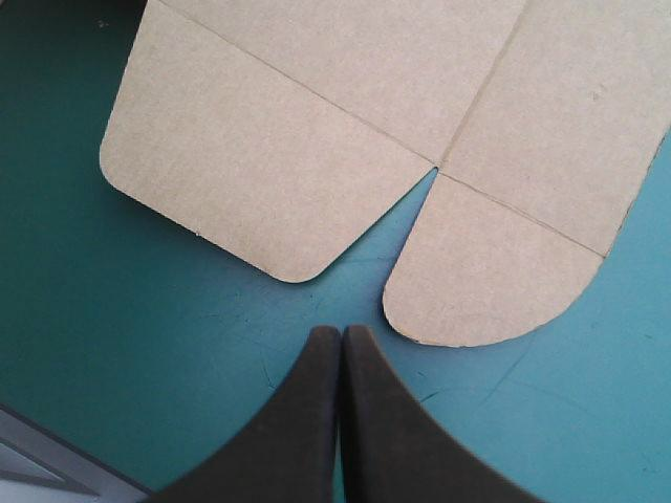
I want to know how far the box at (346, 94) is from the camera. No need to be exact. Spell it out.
two hundred seventy millimetres
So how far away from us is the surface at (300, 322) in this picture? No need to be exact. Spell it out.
two hundred seventy millimetres
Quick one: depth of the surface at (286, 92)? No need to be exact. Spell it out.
two hundred seventy millimetres
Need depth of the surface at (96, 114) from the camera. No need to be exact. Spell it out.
two hundred eighty-six millimetres
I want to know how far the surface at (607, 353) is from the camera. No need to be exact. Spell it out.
two hundred sixty-seven millimetres
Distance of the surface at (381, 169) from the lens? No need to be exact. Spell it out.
two hundred sixty-seven millimetres
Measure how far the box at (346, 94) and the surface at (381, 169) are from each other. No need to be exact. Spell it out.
forty-three millimetres
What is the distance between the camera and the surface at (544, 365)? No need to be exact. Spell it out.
two hundred sixty-five millimetres
